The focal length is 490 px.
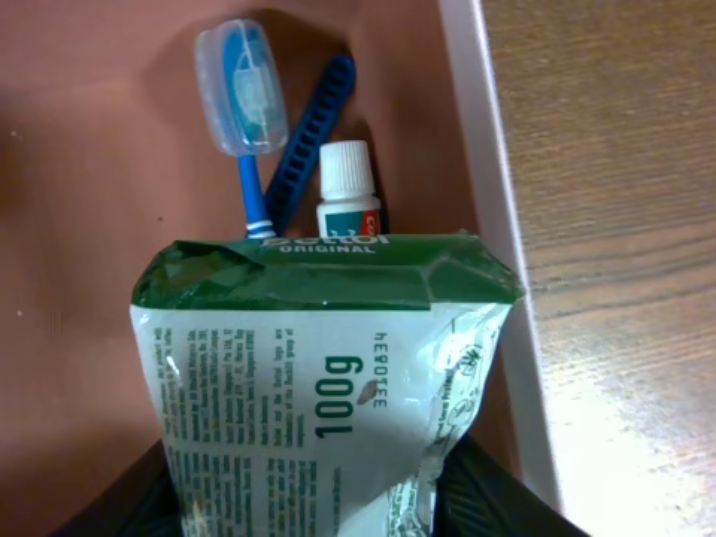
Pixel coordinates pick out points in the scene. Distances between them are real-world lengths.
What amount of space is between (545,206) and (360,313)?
15.3 cm

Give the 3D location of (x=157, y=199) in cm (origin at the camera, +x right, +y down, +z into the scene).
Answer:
(-7.0, -2.4, 16.4)

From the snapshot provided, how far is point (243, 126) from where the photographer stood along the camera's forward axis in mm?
137

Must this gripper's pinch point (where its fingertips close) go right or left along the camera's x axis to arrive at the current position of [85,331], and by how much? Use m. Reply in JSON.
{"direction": "left", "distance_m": 0.086}

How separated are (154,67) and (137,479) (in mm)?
141

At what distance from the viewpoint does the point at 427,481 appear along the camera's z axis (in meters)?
0.071

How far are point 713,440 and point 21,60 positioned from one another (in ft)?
0.986

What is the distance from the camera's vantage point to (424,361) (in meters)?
0.066

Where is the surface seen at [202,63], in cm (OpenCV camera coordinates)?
(-4.5, -5.9, 13.5)

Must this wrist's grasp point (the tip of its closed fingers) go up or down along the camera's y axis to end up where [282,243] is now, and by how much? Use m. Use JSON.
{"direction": "up", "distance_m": 0.038}

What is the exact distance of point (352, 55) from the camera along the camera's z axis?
0.549ft

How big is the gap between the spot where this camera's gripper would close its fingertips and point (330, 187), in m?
0.086

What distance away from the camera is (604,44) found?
0.646 ft

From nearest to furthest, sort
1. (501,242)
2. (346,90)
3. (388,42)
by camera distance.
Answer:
(501,242)
(388,42)
(346,90)

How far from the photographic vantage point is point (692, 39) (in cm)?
20.5

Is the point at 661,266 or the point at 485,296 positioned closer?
the point at 485,296

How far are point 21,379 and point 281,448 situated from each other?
13.9 centimetres

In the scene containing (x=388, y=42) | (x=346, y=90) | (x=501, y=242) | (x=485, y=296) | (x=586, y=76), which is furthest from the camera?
(x=586, y=76)

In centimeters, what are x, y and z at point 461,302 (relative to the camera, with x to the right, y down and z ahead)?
(1.3, 0.4, 6.5)

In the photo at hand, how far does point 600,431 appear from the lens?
0.206 metres

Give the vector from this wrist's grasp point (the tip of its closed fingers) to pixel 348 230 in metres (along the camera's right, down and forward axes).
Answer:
(0.005, -0.046, 0.059)

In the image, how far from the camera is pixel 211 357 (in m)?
0.064

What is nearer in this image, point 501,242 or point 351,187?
point 501,242

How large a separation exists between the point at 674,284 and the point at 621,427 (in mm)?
63

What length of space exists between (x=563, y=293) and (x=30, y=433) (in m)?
0.205

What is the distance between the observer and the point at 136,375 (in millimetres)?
166

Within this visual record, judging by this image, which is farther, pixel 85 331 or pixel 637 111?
pixel 637 111
